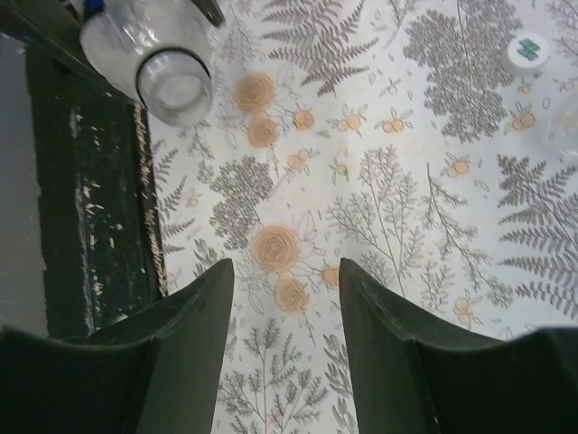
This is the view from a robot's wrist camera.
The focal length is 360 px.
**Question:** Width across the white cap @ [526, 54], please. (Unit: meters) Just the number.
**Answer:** 0.030

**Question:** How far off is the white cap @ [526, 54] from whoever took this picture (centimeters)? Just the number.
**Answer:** 26.5

